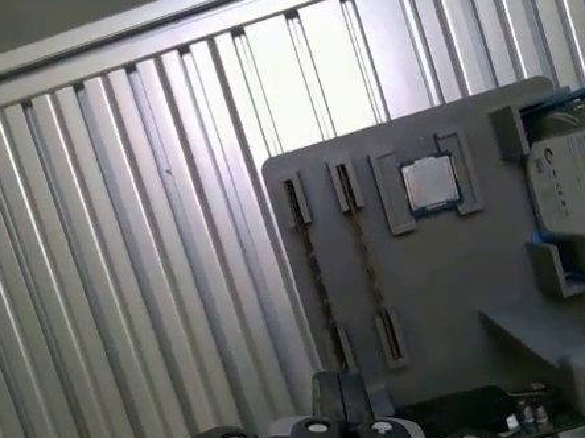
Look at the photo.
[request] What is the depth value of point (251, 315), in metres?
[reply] 0.373
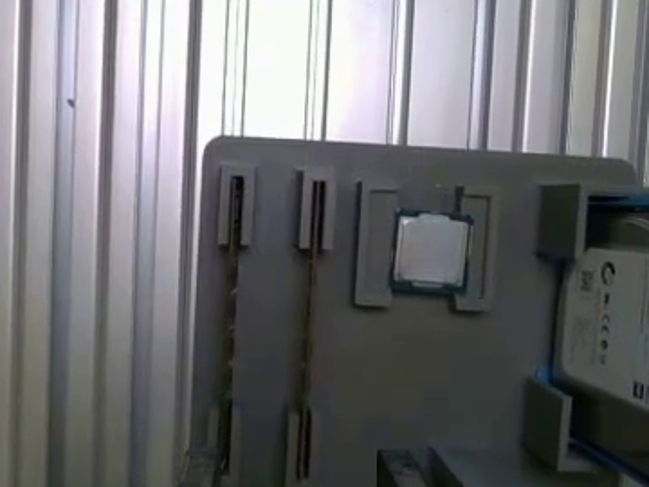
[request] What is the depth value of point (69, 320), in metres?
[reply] 0.329
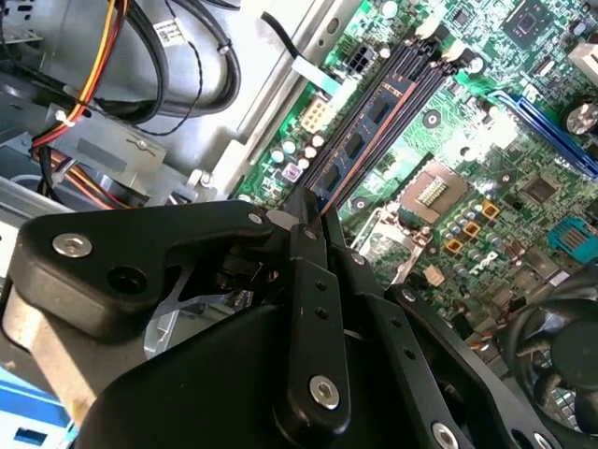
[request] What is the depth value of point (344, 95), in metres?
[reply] 0.225
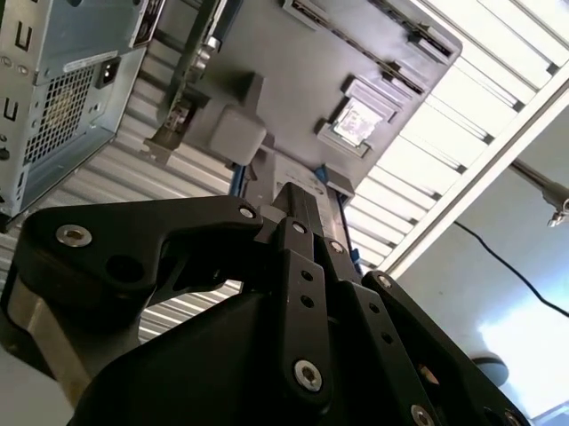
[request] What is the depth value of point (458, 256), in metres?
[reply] 1.497
